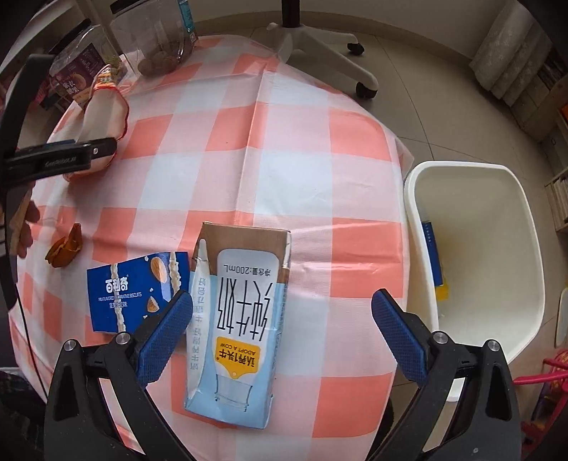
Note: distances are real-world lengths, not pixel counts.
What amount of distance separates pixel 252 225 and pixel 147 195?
104 millimetres

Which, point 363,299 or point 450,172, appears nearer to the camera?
point 363,299

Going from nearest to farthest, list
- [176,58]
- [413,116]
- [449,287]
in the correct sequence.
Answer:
[176,58] < [449,287] < [413,116]

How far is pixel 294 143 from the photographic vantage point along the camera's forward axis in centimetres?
17.4

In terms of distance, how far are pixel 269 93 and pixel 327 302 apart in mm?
195

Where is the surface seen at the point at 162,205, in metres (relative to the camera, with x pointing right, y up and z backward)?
(-0.102, 0.021, -0.164)

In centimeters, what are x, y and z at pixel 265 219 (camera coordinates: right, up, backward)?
(-1.3, 0.8, -15.6)

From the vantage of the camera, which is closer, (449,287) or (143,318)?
(143,318)

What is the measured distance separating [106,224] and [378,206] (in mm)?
244

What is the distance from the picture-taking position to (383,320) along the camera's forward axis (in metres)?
0.095

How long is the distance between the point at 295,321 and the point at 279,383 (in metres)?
0.048

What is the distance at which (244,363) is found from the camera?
0.102 meters

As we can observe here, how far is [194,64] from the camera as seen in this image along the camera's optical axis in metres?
0.226

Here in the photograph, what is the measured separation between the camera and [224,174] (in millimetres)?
169

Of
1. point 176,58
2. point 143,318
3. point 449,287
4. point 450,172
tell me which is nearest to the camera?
point 143,318

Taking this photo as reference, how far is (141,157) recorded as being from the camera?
0.182 meters

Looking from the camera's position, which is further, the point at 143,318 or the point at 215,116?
the point at 215,116

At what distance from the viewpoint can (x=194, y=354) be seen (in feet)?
0.345

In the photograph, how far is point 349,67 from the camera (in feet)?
1.491

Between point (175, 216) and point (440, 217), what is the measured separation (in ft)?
1.146

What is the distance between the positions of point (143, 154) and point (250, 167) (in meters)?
0.121

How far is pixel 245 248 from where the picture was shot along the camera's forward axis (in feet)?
0.382

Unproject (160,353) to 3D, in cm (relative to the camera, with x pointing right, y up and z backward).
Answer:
(-5.1, -5.1, -7.0)
